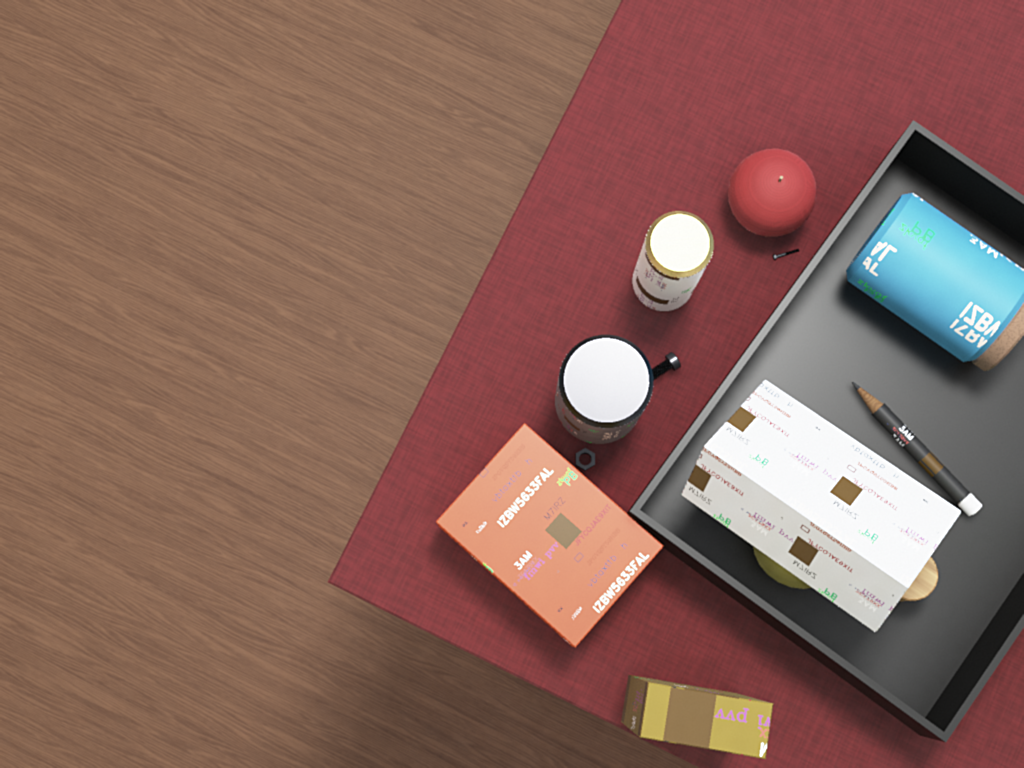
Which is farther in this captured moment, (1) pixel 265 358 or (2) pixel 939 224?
(1) pixel 265 358

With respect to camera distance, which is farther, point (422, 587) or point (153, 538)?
point (153, 538)

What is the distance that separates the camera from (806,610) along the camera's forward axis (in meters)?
1.253

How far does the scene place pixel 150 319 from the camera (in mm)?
2032

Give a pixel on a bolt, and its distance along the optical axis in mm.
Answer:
(666, 365), 1276 mm

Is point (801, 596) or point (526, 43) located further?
point (526, 43)

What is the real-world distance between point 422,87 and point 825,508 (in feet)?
3.773

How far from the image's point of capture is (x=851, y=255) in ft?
4.268

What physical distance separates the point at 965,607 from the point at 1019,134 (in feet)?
1.360

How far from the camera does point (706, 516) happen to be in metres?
1.265

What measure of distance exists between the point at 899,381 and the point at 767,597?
8.50 inches

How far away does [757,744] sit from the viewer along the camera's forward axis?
1062 millimetres

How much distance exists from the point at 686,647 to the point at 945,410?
0.298 m

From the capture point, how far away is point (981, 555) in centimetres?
126.0

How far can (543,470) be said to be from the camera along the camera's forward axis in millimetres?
1211

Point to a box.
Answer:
(697, 716)

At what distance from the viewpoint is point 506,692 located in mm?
1953

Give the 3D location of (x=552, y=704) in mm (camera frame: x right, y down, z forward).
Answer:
(52, 413, 1951)

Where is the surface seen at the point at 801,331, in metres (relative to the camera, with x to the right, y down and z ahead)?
(0.247, -0.045, 1.290)
